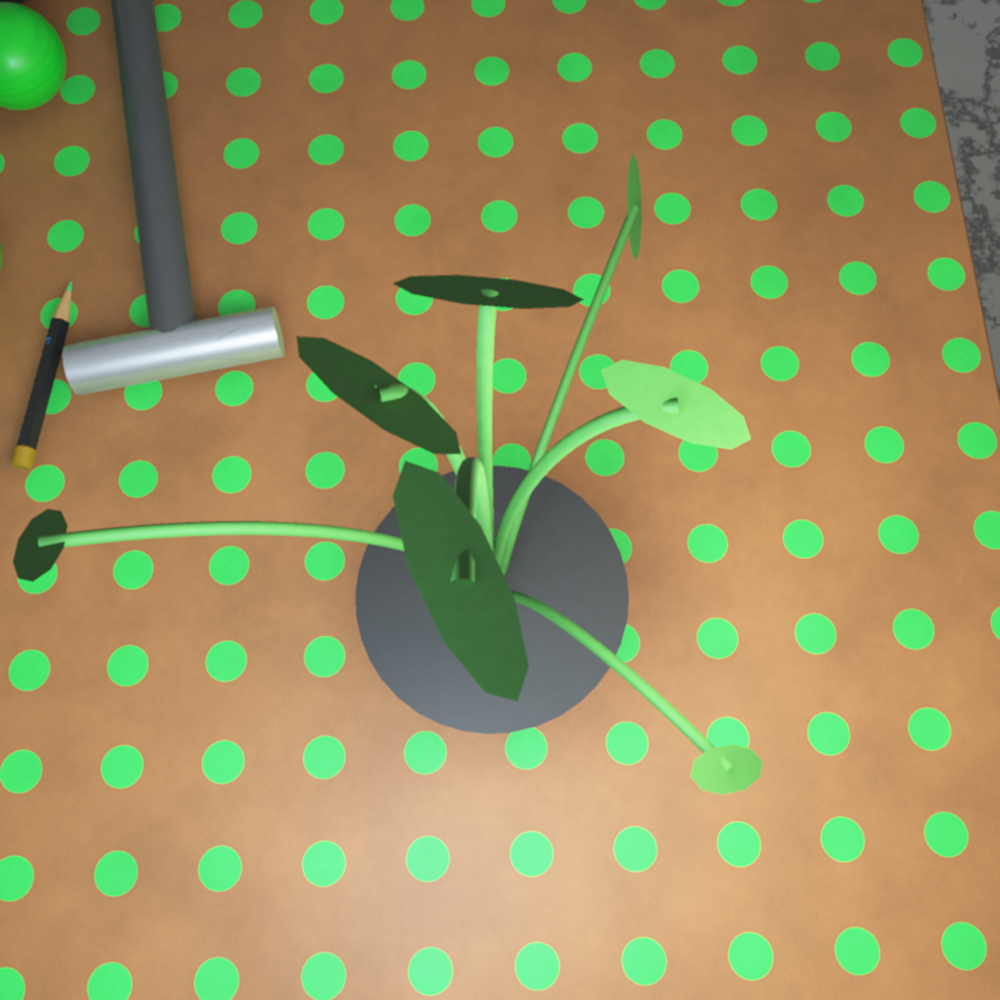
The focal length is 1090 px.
the pencil at pixel column 42, row 385 camera distance: 577 millimetres
the hammer at pixel column 161, row 245 vs the spot at pixel column 459, row 695 closest: the spot at pixel column 459, row 695
depth order the spot at pixel column 682, row 658 vs the spot at pixel column 189, row 10 - farther: the spot at pixel column 189, row 10
more remote of the spot at pixel column 499, row 396 and the spot at pixel column 664, row 381: the spot at pixel column 499, row 396
3D distance between the pencil at pixel column 42, row 385 and the hammer at pixel column 161, row 245: 97 millimetres
